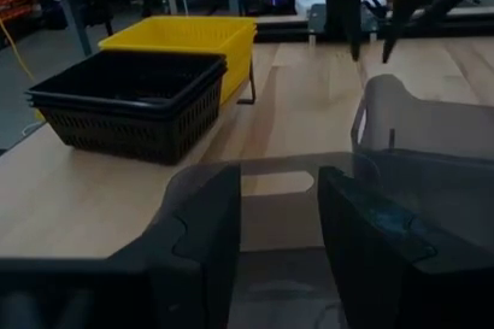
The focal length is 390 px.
depth from camera, the black basket @ <129, 105> vs the yellow basket @ <209, 35>: closer
Carrying the black basket @ <129, 105> to the yellow basket @ <209, 35> means a horizontal move to the right in the frame.
Sliding the black basket @ <129, 105> over to the yellow basket @ <209, 35> would move it in the image in this vertical direction: up.
